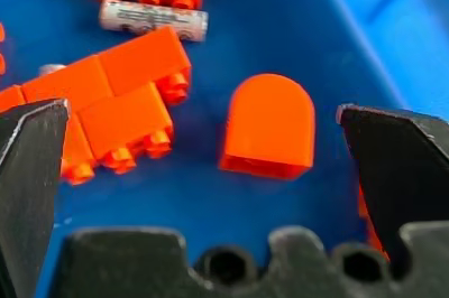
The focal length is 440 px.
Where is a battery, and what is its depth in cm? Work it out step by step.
Position in the image: (136, 18)
Edge pixels: (99, 12), (206, 27)
Apparent size = √((206 - 99)² + (27 - 12)²) = 108 px
True size ≈ 4.4 cm
Distance = focal length · true size / apparent size = 440 · 4.4 / 108 = 17.9 cm
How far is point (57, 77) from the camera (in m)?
0.158
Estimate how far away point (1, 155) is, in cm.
6.9
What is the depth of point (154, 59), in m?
0.159
